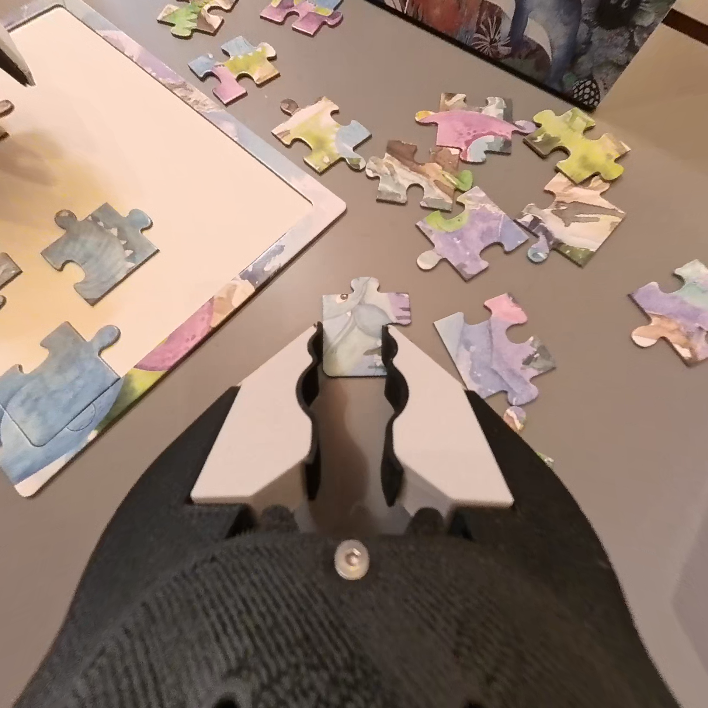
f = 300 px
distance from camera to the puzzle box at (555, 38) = 0.182 m.
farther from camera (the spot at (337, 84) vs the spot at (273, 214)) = The spot at (337, 84).
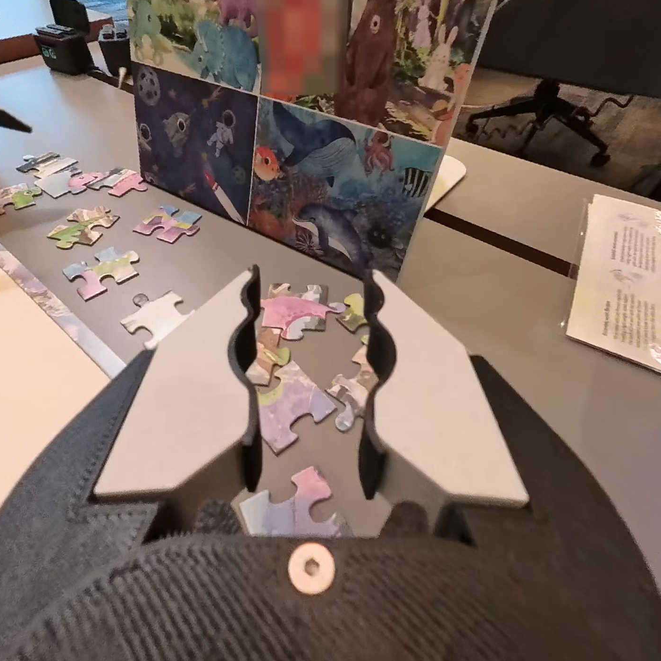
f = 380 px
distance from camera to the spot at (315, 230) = 0.312 m.
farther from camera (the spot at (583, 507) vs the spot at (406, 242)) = The spot at (406, 242).
